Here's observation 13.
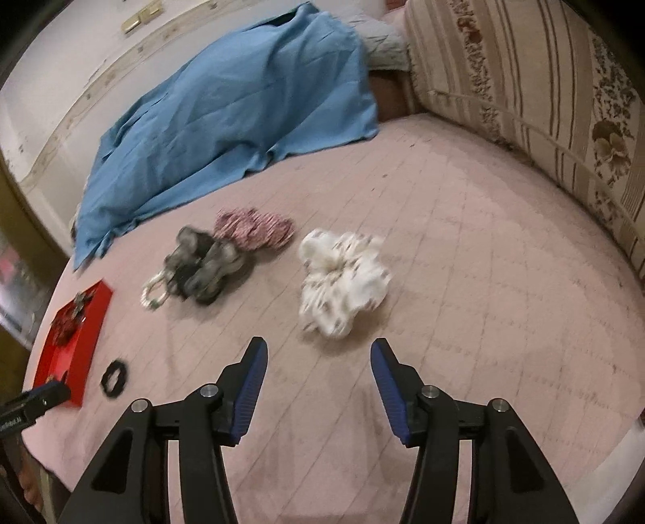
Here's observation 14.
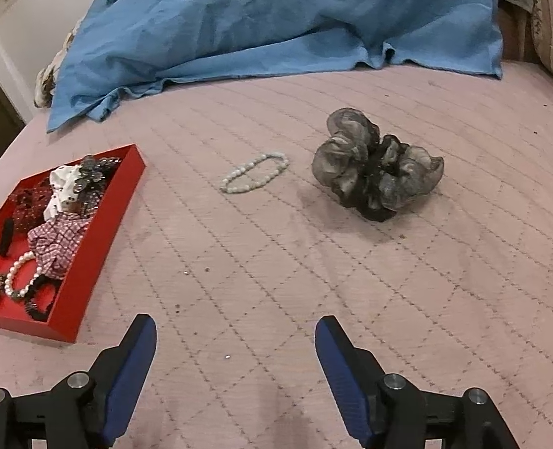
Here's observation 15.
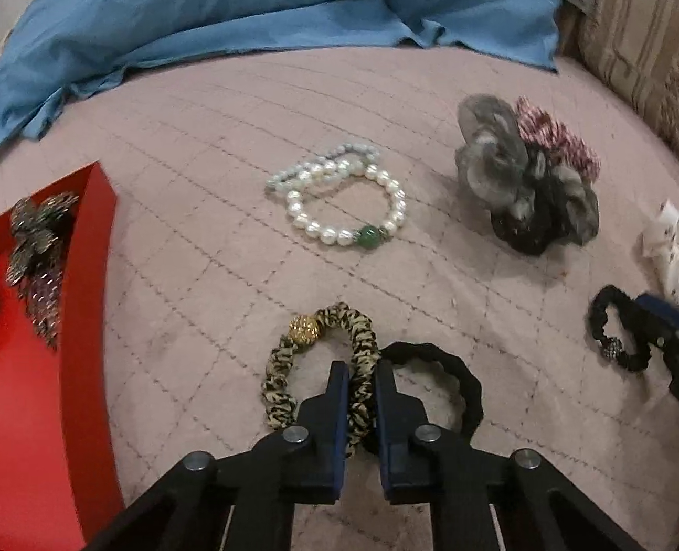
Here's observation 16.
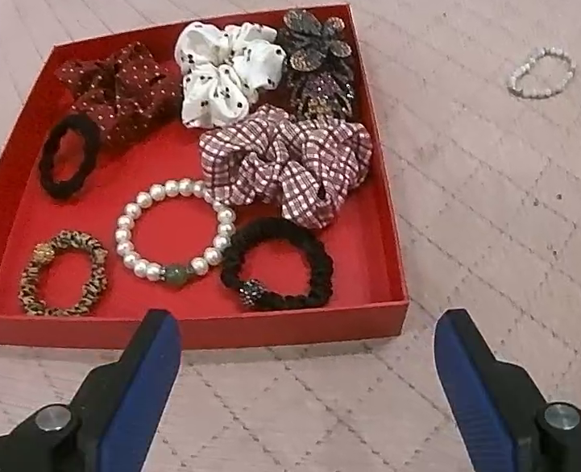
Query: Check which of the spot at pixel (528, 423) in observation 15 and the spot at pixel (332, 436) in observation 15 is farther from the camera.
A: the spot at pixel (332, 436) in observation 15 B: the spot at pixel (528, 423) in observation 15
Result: B
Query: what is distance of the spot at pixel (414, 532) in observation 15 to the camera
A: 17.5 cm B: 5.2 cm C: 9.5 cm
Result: C
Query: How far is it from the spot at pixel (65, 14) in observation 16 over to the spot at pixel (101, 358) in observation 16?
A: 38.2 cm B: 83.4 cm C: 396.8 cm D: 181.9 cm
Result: A
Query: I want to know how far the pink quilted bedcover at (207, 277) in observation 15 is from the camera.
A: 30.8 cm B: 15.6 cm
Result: B
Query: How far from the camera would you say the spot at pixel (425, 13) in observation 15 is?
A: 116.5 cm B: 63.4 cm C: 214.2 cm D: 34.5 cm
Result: D
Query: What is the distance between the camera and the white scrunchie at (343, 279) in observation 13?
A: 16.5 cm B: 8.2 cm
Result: A
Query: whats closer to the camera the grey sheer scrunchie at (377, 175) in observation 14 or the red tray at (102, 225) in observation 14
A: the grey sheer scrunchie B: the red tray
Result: A
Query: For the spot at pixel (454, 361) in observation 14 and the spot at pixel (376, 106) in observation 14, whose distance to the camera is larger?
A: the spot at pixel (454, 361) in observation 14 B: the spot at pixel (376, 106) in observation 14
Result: B
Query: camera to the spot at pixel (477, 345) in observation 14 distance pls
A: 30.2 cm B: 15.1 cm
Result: B
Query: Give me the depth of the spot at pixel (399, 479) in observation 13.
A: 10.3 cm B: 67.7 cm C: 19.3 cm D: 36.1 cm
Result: A
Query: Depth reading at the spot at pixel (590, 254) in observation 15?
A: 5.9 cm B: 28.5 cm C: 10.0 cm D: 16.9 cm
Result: D
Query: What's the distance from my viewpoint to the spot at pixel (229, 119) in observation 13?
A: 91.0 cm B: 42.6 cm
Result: B
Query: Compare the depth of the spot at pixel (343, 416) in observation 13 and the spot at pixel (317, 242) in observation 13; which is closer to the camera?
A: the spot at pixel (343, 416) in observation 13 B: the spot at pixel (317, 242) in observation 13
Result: A
